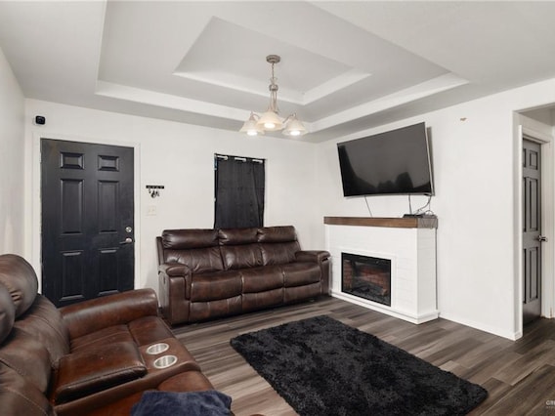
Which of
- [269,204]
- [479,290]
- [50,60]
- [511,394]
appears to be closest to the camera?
[511,394]

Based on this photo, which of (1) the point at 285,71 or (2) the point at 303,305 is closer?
(1) the point at 285,71

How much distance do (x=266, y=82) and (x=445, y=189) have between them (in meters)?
2.36

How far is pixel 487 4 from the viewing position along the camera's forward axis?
69.5 inches

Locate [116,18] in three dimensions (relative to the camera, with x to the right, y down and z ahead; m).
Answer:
(-1.09, -1.30, 2.19)

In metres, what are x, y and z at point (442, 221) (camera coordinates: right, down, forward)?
(1.91, 0.15, 3.57)

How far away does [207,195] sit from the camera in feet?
14.6

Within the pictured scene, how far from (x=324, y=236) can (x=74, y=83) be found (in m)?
3.59

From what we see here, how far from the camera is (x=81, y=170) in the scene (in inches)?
146

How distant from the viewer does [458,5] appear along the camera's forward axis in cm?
177

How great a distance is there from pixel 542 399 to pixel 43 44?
163 inches

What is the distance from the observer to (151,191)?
405 centimetres

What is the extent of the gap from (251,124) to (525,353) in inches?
124

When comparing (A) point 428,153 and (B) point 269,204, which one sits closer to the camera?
(A) point 428,153

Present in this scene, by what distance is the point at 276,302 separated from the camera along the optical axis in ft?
12.6

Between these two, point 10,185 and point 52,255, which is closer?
point 10,185

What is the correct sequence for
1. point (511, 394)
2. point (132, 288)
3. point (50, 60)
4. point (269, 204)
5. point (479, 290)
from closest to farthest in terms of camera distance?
point (511, 394) < point (50, 60) < point (479, 290) < point (132, 288) < point (269, 204)

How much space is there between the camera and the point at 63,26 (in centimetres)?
204

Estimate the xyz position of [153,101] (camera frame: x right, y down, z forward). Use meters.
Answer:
(-1.37, -1.19, 3.57)

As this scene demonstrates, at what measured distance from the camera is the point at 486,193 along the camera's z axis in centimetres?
315

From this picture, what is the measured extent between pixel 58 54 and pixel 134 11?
764 millimetres

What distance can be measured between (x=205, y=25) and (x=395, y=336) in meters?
3.13

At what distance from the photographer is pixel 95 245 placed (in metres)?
3.74
